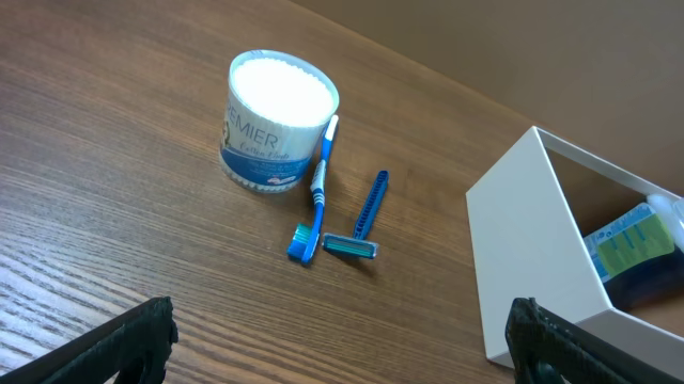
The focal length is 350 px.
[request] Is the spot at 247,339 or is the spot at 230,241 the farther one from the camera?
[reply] the spot at 230,241
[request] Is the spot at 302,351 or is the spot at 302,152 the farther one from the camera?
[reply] the spot at 302,152
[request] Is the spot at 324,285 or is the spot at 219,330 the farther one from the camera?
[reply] the spot at 324,285
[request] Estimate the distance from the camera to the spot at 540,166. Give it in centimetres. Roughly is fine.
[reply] 29 centimeters
